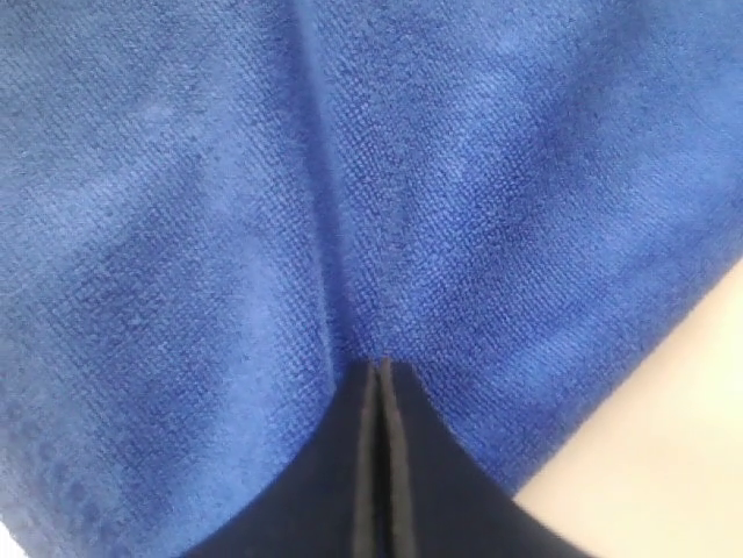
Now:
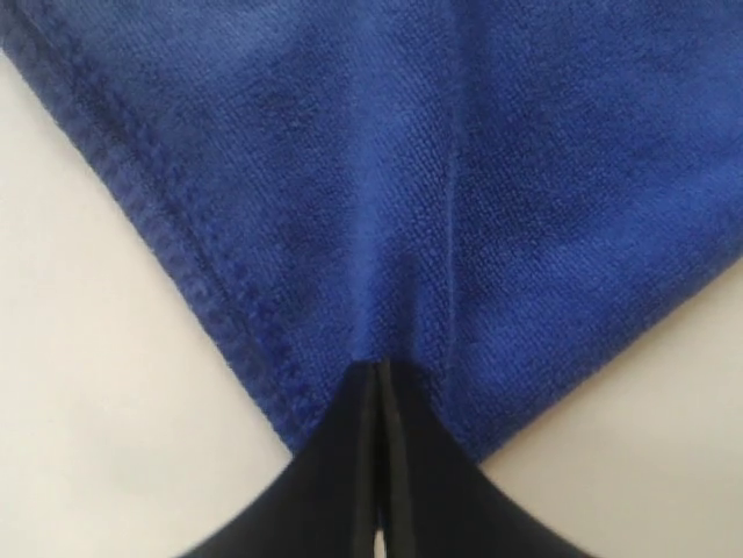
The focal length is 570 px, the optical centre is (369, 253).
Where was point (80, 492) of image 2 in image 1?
out of view
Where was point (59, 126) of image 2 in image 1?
out of view
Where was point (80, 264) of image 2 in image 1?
out of view
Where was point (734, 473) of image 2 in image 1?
out of view
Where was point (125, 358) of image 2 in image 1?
out of view
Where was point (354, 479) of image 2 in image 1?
on the gripper
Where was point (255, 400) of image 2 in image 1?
out of view
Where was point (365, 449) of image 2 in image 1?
on the gripper
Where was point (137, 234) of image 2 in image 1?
out of view
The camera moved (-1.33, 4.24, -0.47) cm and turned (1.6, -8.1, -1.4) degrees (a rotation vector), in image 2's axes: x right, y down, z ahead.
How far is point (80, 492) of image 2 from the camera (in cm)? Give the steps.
Same point in image 1: out of view, so can't triangulate
Estimated depth ≈ 11.7 cm
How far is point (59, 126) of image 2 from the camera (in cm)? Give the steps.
Same point in image 1: out of view, so can't triangulate
Estimated depth ≈ 11.9 cm
